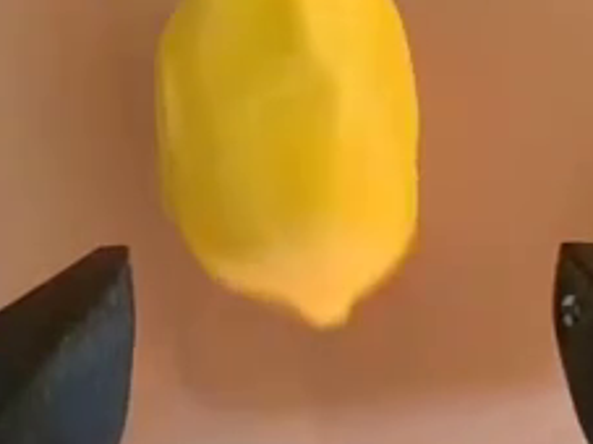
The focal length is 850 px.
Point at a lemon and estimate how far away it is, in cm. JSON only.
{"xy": [286, 79], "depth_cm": 13.5}
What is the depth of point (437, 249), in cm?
18.0
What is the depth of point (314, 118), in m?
0.135
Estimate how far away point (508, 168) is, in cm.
17.7
